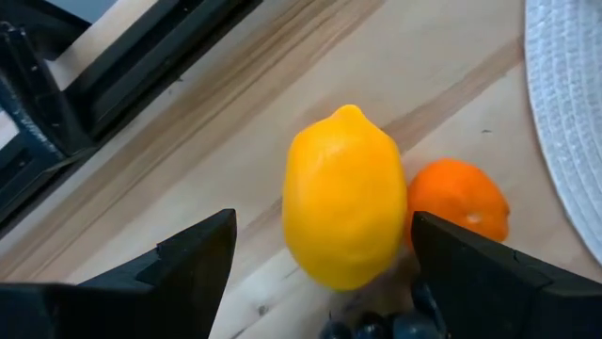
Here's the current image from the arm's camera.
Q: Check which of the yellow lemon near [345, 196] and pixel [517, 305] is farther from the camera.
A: the yellow lemon near [345, 196]
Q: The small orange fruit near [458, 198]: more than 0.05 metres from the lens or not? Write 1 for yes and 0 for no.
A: 1
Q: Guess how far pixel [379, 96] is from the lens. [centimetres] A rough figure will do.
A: 14 centimetres
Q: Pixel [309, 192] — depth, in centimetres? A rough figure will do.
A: 10 centimetres
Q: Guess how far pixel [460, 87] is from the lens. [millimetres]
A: 135 millimetres
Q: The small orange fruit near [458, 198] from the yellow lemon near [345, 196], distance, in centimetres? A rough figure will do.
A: 5 centimetres
